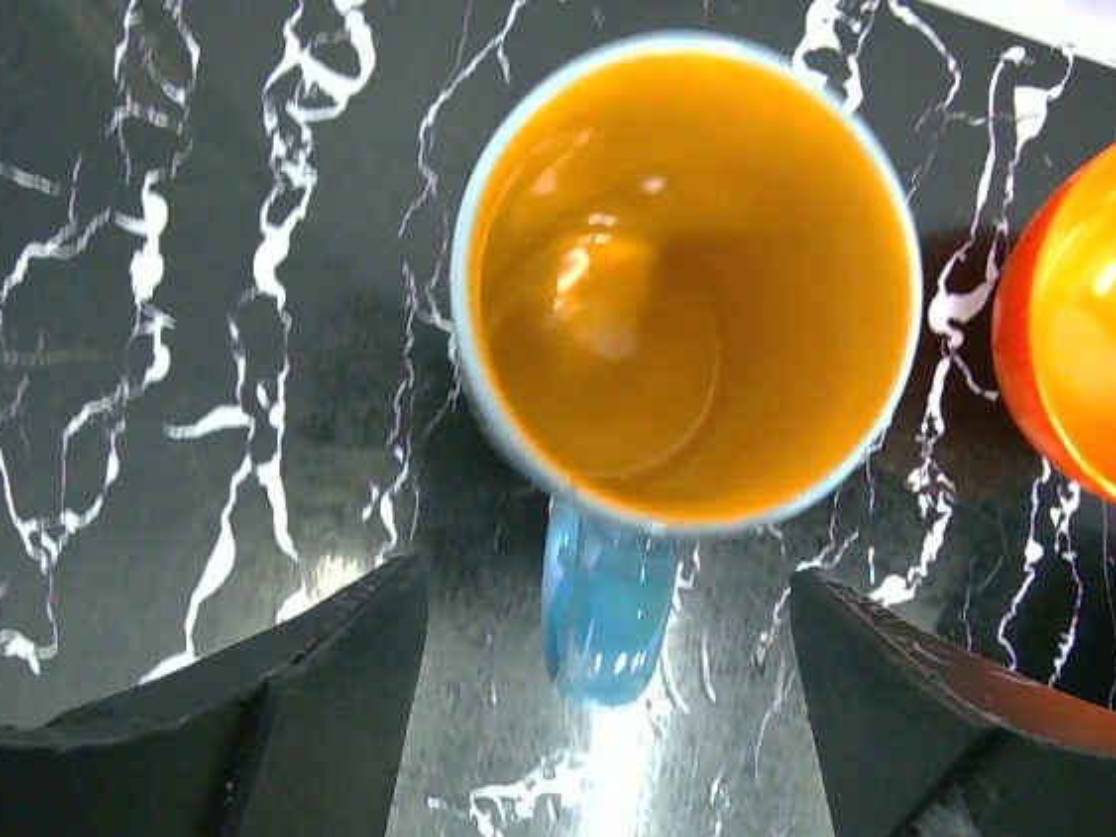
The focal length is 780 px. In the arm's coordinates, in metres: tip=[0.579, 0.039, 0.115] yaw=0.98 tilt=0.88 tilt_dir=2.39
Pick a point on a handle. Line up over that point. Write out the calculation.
Handle: at (609, 576)
Spot straight below the gripper: (613, 583)
Gap right in the picture ≈ -0.002 m
Gap up in the picture ≈ 0.002 m
Picture right, in the arm's axes = (cos(yaw), sin(yaw)) = (cos(0.98), sin(0.98)) = (0.557, 0.830)
Picture up, in the arm's axes = (-sin(yaw), cos(yaw)) = (-0.830, 0.557)
Move = gap right × picture right + gap up × picture up = -0.002 × (0.557, 0.830) + 0.002 × (-0.830, 0.557) = (-0.003, -0.001) m
Goal = tip + move = (0.579, 0.039) + (-0.003, -0.001) = (0.576, 0.038) m
Length of the move = √((-0.003)² + (-0.001)²) = 0.003 m
Lined up already (within 0.02 m)? 0.003 < 0.02, so yes
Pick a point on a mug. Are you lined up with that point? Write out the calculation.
Mug: at (684, 266)
Spot straight below the gripper: (613, 583)
Gap right in the picture ≈ 0.032 m
Gap up in the picture ≈ 0.082 m
Picture right, in the arm's axes = (cos(yaw), sin(yaw)) = (cos(0.98), sin(0.98)) = (0.557, 0.830)
Picture up, in the arm's axes = (-sin(yaw), cos(yaw)) = (-0.830, 0.557)
Move = gap right × picture right + gap up × picture up = 0.032 × (0.557, 0.830) + 0.082 × (-0.830, 0.557) = (-0.050, 0.072) m
Goal = tip + move = (0.579, 0.039) + (-0.050, 0.072) = (0.529, 0.111) m
Length of the move = √((-0.050)² + 0.072²) = 0.088 m
Lined up (within 0.02 m)? 0.088 ≥ 0.02, so no
